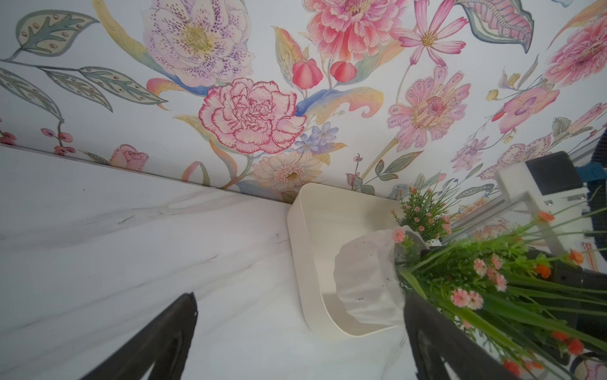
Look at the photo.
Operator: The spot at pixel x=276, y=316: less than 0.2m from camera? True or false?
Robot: False.
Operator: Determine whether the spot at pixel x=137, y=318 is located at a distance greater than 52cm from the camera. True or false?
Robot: False.
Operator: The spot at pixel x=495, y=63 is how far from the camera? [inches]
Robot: 12.9in.
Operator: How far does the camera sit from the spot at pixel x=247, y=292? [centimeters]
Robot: 32.4cm.
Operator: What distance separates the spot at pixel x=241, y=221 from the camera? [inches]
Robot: 15.4in.
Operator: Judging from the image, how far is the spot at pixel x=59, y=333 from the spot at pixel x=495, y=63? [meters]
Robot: 0.640m.
